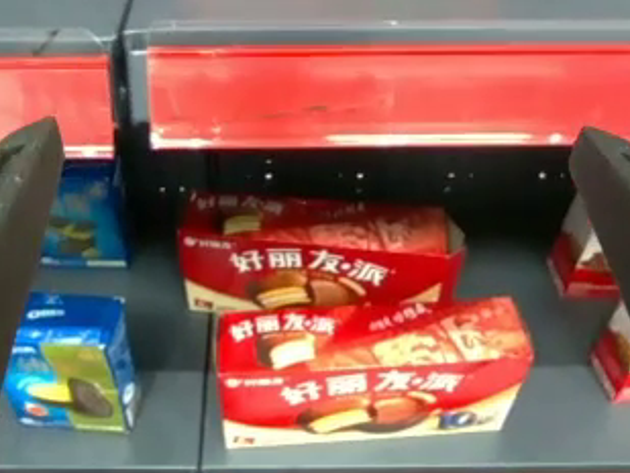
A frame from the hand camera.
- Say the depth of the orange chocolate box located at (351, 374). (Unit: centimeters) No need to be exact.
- 44 cm, roughly.
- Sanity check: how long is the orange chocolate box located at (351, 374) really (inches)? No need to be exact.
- I'd guess 8 in.
